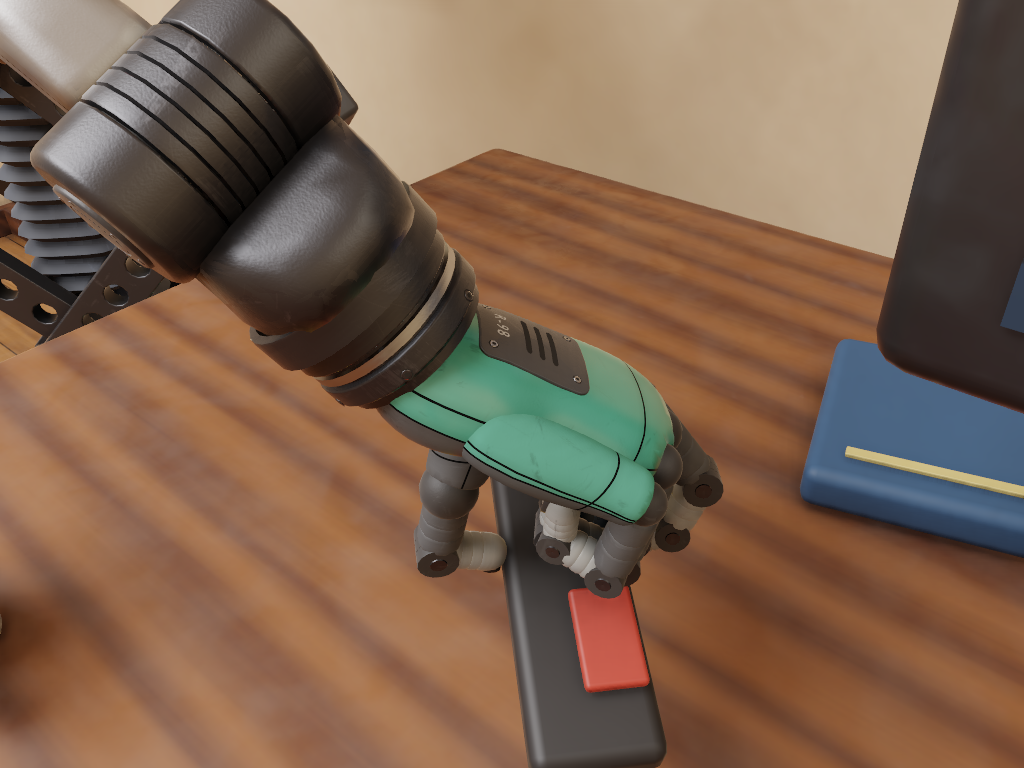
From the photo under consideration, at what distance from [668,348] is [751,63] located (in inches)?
21.57

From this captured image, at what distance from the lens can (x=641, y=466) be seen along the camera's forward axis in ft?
0.922

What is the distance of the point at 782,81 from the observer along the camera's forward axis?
1.030 metres

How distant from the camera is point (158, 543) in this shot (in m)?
0.504

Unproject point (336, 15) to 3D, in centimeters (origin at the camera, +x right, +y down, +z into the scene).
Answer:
(-29.3, -61.6, 147.4)

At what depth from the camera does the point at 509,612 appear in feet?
1.135

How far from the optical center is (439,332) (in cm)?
25.2

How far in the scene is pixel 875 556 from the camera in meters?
0.484

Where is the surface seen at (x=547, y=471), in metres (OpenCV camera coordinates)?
(0.011, 0.026, 0.267)

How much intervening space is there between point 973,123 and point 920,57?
2.558ft

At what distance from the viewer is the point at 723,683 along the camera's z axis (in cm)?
41.9

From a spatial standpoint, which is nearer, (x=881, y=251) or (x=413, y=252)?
(x=413, y=252)

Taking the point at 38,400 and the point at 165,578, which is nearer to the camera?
the point at 165,578

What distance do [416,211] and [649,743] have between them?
0.200 metres

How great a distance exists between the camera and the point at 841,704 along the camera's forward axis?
40.9 centimetres

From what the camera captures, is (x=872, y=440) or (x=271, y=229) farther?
(x=872, y=440)

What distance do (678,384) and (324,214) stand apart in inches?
16.89

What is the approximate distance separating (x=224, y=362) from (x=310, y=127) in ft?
1.488

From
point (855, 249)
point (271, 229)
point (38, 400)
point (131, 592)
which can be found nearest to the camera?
point (271, 229)

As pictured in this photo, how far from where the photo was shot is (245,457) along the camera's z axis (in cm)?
56.6

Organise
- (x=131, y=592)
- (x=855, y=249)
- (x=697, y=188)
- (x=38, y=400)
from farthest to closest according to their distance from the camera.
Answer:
1. (x=697, y=188)
2. (x=855, y=249)
3. (x=38, y=400)
4. (x=131, y=592)

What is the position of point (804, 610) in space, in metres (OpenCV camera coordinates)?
(0.151, 0.117, 0.454)

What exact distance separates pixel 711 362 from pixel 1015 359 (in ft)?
1.210
